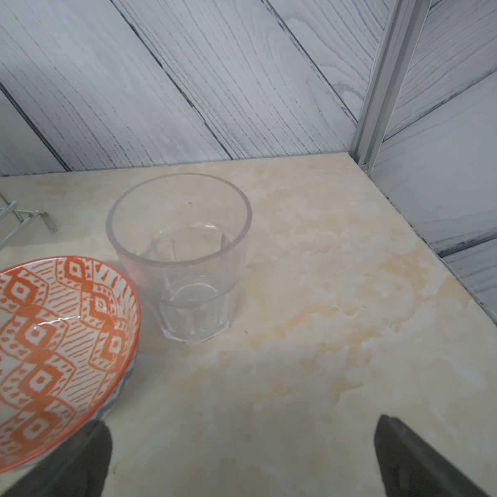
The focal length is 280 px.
Q: Looking at the image, how far left or right of the fingertips is the red-patterned bowl near (10, 362)? (Unit: cm)
A: Left by 14.8 cm
Q: How far does the hand have to reach forward to get level with the red-patterned bowl near (10, 362)? (Unit: cm)
A: 6.6 cm
